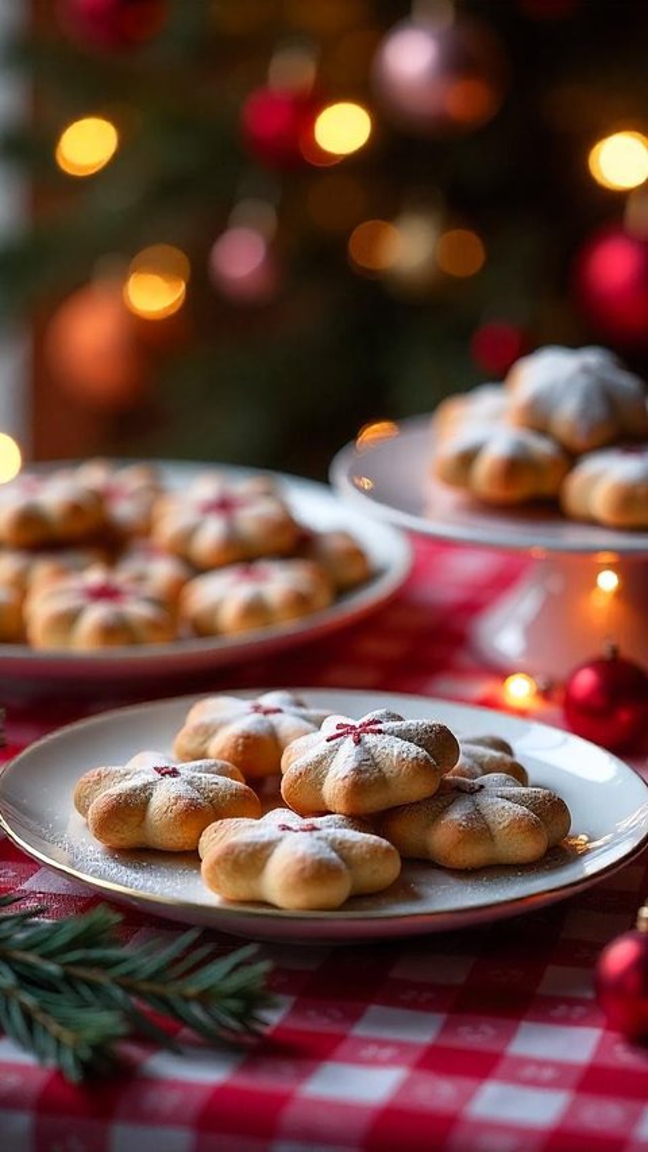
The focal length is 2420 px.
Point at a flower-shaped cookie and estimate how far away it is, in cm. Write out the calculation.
Location: (296, 859)
Edge pixels: (201, 856), (398, 865)
Size in pixels = sqrt((398 - 201)^2 + (865 - 856)^2) = 197 px
True size: about 7.2 cm
Distance from the camera = focal length * true size / size in pixels = 2420 * 7.2 / 197 = 88.4 cm
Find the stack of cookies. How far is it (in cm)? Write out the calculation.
Location: (321, 801)
Edge pixels: (74, 797), (564, 805)
Size in pixels = sqrt((564 - 74)^2 + (805 - 797)^2) = 490 px
True size: about 18.5 cm
Distance from the camera = focal length * true size / size in pixels = 2420 * 18.5 / 490 = 91.4 cm
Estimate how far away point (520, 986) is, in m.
0.88
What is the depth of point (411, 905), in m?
0.88
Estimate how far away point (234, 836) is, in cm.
88.8
